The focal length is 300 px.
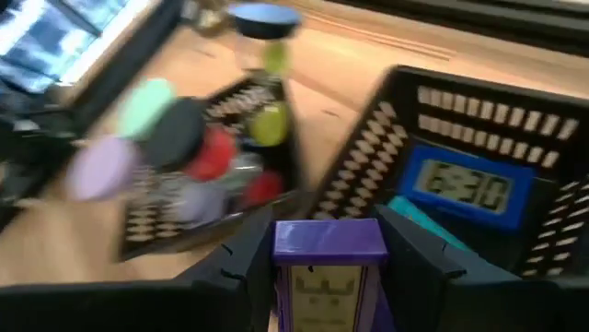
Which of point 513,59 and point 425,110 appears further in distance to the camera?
point 513,59

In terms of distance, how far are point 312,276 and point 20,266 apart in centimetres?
46.3

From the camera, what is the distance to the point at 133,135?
0.620 feet

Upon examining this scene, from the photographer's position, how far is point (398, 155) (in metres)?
0.20

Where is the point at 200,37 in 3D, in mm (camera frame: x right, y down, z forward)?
(-140, -177, 411)

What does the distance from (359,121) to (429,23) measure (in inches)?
5.65

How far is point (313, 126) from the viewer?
0.26 m

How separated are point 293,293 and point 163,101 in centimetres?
15.4

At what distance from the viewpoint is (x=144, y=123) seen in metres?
0.19

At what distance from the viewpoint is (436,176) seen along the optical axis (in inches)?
7.06

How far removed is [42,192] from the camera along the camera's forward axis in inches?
16.40

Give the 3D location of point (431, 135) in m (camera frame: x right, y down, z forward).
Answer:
(0.086, -0.020, 0.195)

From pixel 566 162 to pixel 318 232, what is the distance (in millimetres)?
145

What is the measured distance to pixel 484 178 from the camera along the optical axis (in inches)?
6.62

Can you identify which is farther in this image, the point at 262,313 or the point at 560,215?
the point at 560,215

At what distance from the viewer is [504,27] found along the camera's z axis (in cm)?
21.3

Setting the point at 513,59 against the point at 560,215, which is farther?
the point at 513,59

